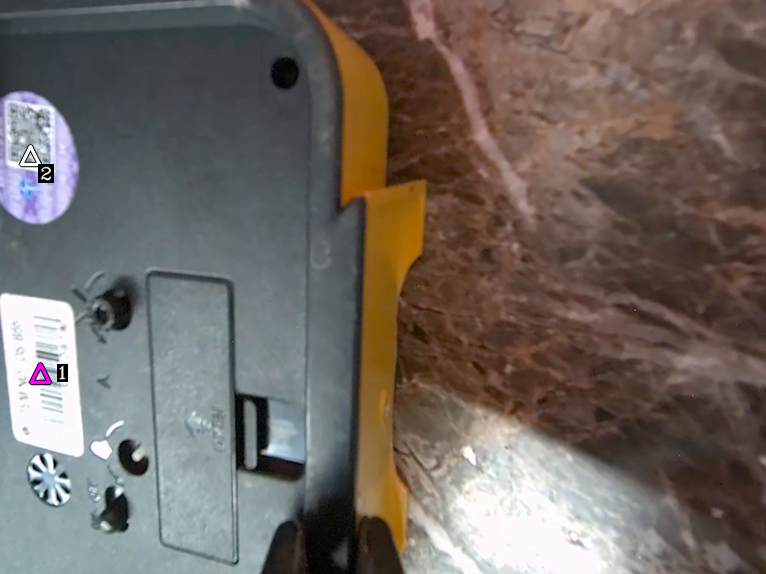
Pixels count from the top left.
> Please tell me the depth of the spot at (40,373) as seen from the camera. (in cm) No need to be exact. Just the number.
12
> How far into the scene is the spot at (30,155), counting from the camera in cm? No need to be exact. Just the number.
11
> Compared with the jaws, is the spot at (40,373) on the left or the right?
left
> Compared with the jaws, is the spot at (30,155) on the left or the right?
left
